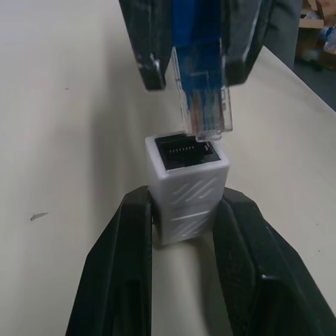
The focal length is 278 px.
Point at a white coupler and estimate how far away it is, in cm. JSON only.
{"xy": [186, 186], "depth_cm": 7.8}
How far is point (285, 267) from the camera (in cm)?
6.1
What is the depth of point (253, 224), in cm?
7.1
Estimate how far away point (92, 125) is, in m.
0.15
